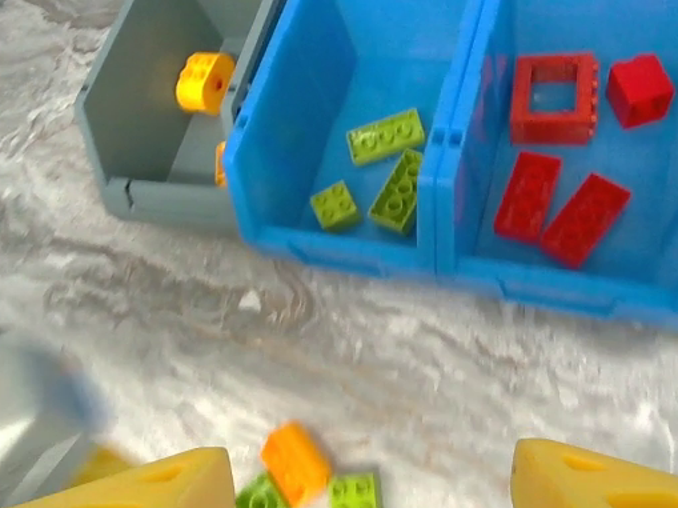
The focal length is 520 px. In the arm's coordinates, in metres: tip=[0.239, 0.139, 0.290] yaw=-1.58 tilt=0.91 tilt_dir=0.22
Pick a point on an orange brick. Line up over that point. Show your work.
Orange brick: at (300, 468)
Spot straight below the gripper: (490, 498)
Offset right in the image ≈ -0.118 m
Offset up in the image ≈ 0.020 m
Image right, in the arm's axes = (cos(yaw), sin(yaw)) = (cos(-1.58), sin(-1.58)) = (-0.009, -1.000)
Image up, in the arm's axes = (-sin(yaw), cos(yaw)) = (1.000, -0.009)
Move = offset right × image right + offset up × image up = -0.118 × (-0.009, -1.000) + 0.020 × (1.000, -0.009) = (0.021, 0.118) m
New position = tip + move = (0.239, 0.139) + (0.021, 0.118) = (0.260, 0.257) m
Distance to move = √(0.021² + 0.118²) = 0.120 m
Lined up before the move (within 0.02 m)? 0.120 ≥ 0.02, so no
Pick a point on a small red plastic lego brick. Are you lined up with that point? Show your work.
Small red plastic lego brick: at (640, 90)
Spot straight below the gripper: (490, 498)
Offset right in the image ≈ 0.141 m
Offset up in the image ≈ 0.266 m
Image right, in the arm's axes = (cos(yaw), sin(yaw)) = (cos(-1.58), sin(-1.58)) = (-0.009, -1.000)
Image up, in the arm's axes = (-sin(yaw), cos(yaw)) = (1.000, -0.009)
Move = offset right × image right + offset up × image up = 0.141 × (-0.009, -1.000) + 0.266 × (1.000, -0.009) = (0.265, -0.143) m
New position = tip + move = (0.239, 0.139) + (0.265, -0.143) = (0.504, -0.004) m
Distance to move = √(0.265² + (-0.143)²) = 0.301 m
Lined up (within 0.02 m)? 0.301 ≥ 0.02, so no
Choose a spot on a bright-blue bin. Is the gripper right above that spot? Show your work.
Bright-blue bin: at (613, 3)
Spot straight below the gripper: (490, 498)
Offset right in the image ≈ 0.130 m
Offset up in the image ≈ 0.321 m
Image right, in the arm's axes = (cos(yaw), sin(yaw)) = (cos(-1.58), sin(-1.58)) = (-0.009, -1.000)
Image up, in the arm's axes = (-sin(yaw), cos(yaw)) = (1.000, -0.009)
Move = offset right × image right + offset up × image up = 0.130 × (-0.009, -1.000) + 0.321 × (1.000, -0.009) = (0.320, -0.133) m
New position = tip + move = (0.239, 0.139) + (0.320, -0.133) = (0.559, 0.006) m
Distance to move = √(0.320² + (-0.133)²) = 0.347 m
Lined up (within 0.02 m)? 0.347 ≥ 0.02, so no
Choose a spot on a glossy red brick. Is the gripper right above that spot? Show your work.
Glossy red brick: at (586, 216)
Spot straight below the gripper: (490, 498)
Offset right in the image ≈ 0.088 m
Offset up in the image ≈ 0.178 m
Image right, in the arm's axes = (cos(yaw), sin(yaw)) = (cos(-1.58), sin(-1.58)) = (-0.009, -1.000)
Image up, in the arm's axes = (-sin(yaw), cos(yaw)) = (1.000, -0.009)
Move = offset right × image right + offset up × image up = 0.088 × (-0.009, -1.000) + 0.178 × (1.000, -0.009) = (0.177, -0.090) m
New position = tip + move = (0.239, 0.139) + (0.177, -0.090) = (0.416, 0.049) m
Distance to move = √(0.177² + (-0.090)²) = 0.199 m
Lined up (within 0.02 m)? 0.199 ≥ 0.02, so no
